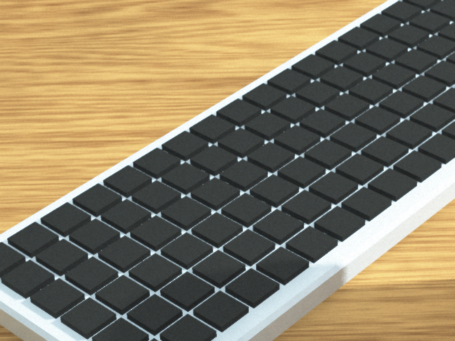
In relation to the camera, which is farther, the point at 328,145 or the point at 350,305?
the point at 328,145

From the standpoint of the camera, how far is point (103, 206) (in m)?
0.60

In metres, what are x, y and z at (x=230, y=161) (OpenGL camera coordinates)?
(0.002, 0.004, -0.627)

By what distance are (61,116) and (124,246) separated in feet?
0.46

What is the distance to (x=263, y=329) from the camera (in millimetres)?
538

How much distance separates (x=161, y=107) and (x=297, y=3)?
0.436 ft

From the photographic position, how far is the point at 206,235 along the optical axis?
58.1cm

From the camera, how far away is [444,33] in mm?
716

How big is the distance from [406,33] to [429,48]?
0.066ft

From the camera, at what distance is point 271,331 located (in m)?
0.54

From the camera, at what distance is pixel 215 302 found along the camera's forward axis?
545 mm

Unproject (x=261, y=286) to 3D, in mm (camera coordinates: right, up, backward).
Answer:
(14, -48, -551)

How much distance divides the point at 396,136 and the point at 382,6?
0.14 metres

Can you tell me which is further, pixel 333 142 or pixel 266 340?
pixel 333 142

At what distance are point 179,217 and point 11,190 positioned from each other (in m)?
0.10

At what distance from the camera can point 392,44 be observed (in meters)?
0.71

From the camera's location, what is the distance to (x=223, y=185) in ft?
2.00

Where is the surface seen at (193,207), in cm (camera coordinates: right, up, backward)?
(-1.5, -1.6, -59.8)

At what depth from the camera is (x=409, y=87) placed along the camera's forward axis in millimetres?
673

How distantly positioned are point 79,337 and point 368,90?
0.22m
